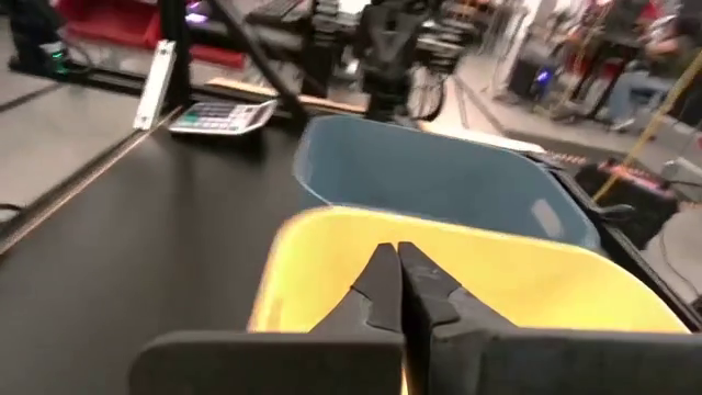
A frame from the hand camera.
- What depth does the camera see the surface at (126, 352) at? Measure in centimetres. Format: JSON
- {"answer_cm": 27.2}
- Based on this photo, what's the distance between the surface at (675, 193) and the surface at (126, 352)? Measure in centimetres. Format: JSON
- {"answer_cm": 269.6}
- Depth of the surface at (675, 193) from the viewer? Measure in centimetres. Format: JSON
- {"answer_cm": 203.7}
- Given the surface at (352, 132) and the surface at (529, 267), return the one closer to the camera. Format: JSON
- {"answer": "surface at (529, 267)"}
